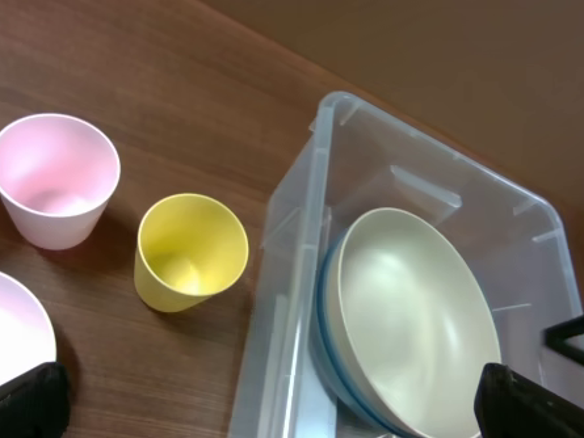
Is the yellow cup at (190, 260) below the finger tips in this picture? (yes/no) No.
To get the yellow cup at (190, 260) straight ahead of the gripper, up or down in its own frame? Down.
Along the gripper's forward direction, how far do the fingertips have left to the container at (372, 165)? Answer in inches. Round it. 12in.
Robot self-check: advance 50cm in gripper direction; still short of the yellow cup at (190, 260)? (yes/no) No.
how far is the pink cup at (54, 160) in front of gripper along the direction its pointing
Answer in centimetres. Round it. 24cm.
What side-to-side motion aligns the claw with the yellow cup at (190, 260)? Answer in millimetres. Left 72mm.
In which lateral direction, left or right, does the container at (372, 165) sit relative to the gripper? Right.
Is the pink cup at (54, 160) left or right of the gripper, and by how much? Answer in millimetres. Left 164mm.
